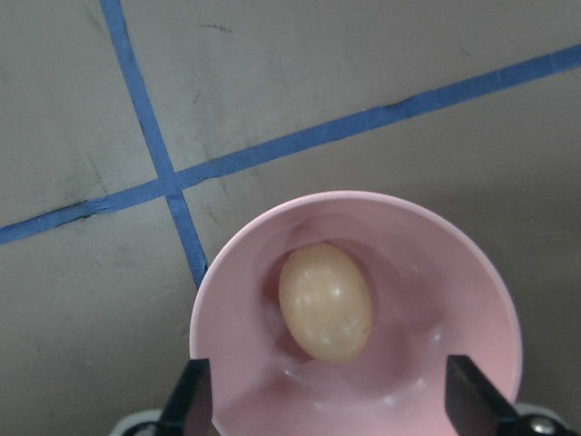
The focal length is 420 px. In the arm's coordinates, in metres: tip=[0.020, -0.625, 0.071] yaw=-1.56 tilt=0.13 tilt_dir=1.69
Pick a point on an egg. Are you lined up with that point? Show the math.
Egg: at (323, 292)
Going straight down, the gripper lands at: (329, 336)
Gap right in the picture ≈ -0.003 m
Gap up in the picture ≈ 0.020 m
Picture right, in the arm's axes = (cos(yaw), sin(yaw)) = (cos(-1.56), sin(-1.56)) = (0.011, -1.000)
Picture up, in the arm's axes = (-sin(yaw), cos(yaw)) = (1.000, 0.011)
Move = gap right × picture right + gap up × picture up = -0.003 × (0.011, -1.000) + 0.020 × (1.000, 0.011) = (0.020, 0.003) m
Goal = tip + move = (0.020, -0.625) + (0.020, 0.003) = (0.040, -0.622) m
Length of the move = √(0.020² + 0.003²) = 0.02022 m
Lined up (within 0.02 m)? 0.02022 ≥ 0.02, so no
